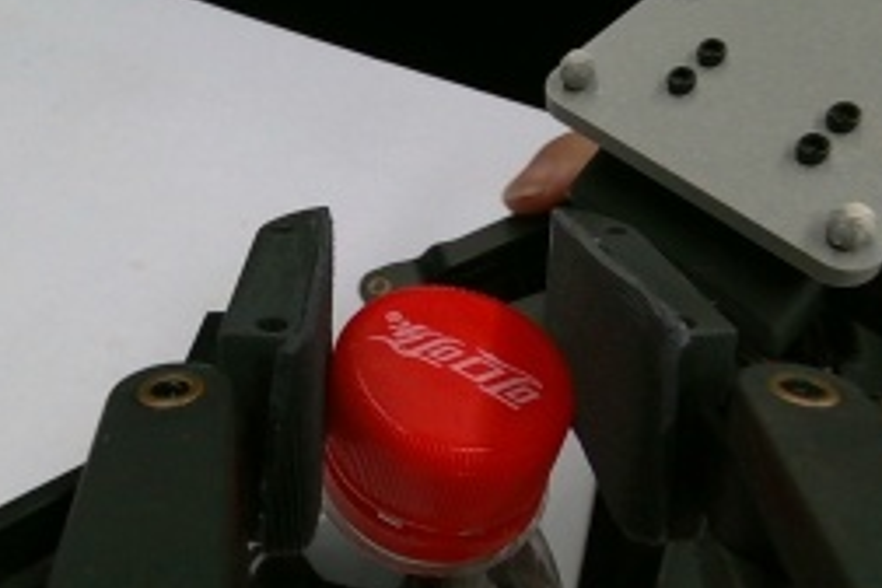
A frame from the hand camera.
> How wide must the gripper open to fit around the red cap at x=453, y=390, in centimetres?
About 2.8 centimetres
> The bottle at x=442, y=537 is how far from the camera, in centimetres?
About 9.2 centimetres
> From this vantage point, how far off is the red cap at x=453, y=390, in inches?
About 3.5 inches
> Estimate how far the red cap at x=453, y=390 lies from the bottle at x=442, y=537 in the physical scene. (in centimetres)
About 1.8 centimetres
